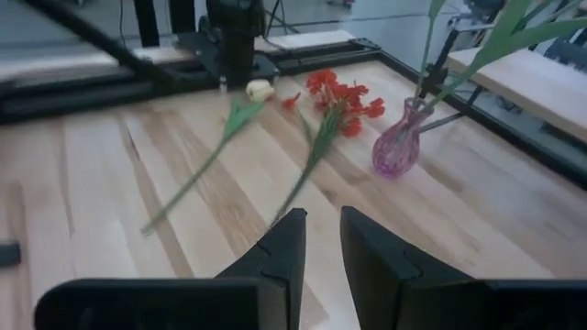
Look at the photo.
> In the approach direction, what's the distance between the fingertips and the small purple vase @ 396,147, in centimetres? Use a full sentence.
Only counting the approach direction, the small purple vase @ 396,147 is forward of the fingertip plane by 28 centimetres.
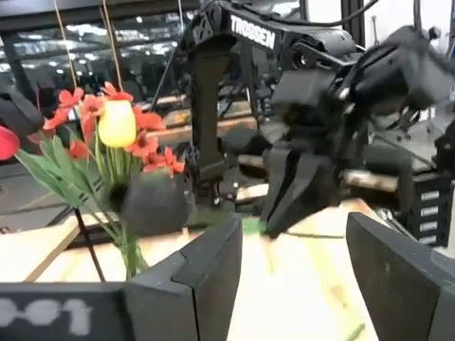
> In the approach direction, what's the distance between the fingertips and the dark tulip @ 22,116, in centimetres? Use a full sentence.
Only counting the approach direction, the dark tulip @ 22,116 is forward of the fingertip plane by 22 centimetres.
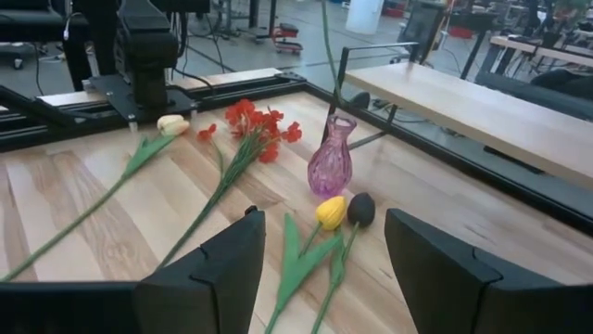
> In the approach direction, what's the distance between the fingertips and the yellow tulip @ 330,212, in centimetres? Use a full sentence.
Only counting the approach direction, the yellow tulip @ 330,212 is forward of the fingertip plane by 22 centimetres.
